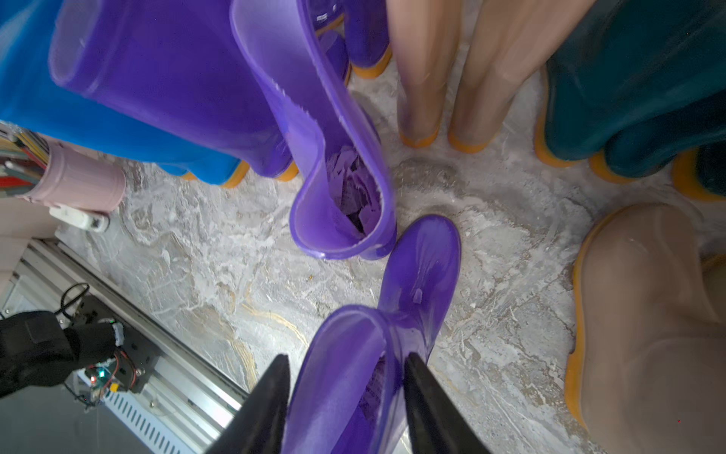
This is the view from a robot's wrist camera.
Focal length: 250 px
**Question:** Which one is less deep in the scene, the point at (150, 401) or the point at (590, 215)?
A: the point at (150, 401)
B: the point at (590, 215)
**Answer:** B

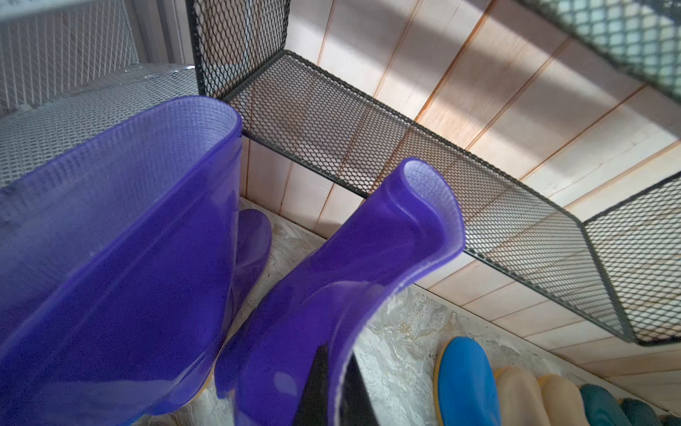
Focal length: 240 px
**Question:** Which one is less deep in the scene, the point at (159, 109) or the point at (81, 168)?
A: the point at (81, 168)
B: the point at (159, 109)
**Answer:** A

